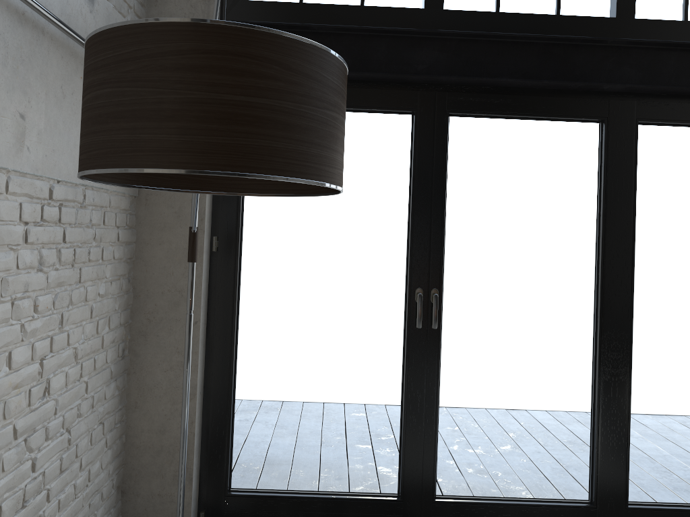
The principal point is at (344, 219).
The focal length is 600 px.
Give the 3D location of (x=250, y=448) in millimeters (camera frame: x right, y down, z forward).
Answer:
(-688, 1664, 4332)

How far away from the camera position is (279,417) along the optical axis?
16.7 ft

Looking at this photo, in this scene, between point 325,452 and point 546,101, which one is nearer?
point 546,101

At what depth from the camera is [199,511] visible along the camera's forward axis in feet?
10.0

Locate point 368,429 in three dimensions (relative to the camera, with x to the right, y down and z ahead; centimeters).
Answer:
(21, 181, 516)

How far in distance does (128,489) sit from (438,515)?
1.57 m

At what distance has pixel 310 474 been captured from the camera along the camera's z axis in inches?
154

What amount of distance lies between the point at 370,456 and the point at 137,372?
80.6 inches

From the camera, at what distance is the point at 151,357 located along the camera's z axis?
2940 mm

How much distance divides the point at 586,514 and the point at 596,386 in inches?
26.0

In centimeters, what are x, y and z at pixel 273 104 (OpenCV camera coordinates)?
(-13, -21, 108)

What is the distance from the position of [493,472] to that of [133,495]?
93.7 inches

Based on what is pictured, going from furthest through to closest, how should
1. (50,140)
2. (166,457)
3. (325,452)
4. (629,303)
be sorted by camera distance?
(325,452), (629,303), (166,457), (50,140)

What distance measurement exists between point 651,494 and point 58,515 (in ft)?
11.4

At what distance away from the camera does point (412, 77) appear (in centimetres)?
305

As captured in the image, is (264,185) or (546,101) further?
(546,101)

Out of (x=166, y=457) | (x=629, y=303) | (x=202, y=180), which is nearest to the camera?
(x=202, y=180)

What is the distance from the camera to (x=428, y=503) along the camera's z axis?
10.1 ft

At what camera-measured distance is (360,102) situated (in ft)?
10.3

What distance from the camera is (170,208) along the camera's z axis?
2.96 m

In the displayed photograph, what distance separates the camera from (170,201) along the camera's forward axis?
296 centimetres

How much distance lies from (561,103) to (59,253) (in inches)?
98.5

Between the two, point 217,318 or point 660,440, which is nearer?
point 217,318
